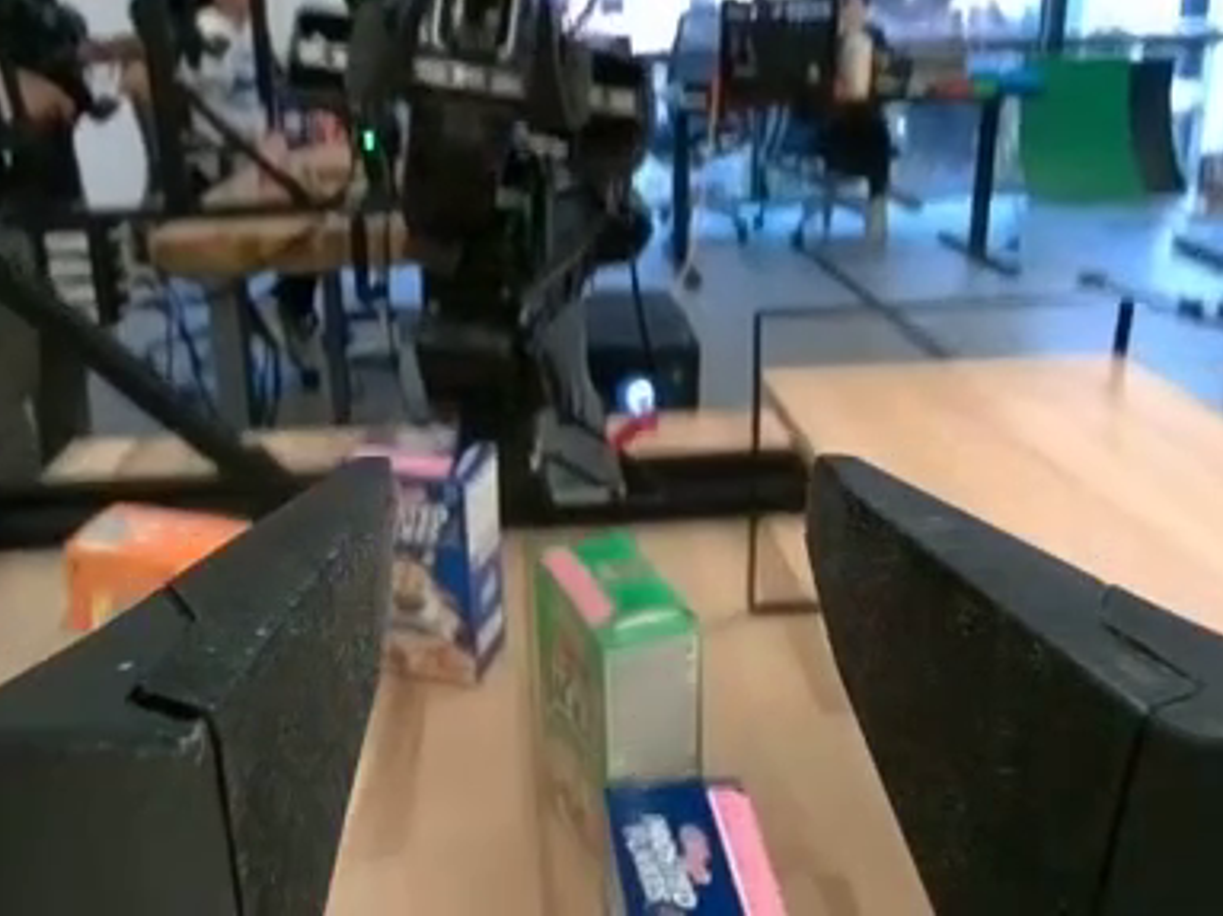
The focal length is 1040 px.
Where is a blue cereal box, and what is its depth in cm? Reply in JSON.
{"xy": [445, 639], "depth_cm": 53.7}
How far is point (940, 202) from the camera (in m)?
4.661
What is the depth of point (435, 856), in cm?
43.3
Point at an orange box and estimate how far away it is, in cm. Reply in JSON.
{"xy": [138, 544], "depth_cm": 44.6}
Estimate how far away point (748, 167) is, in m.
4.566
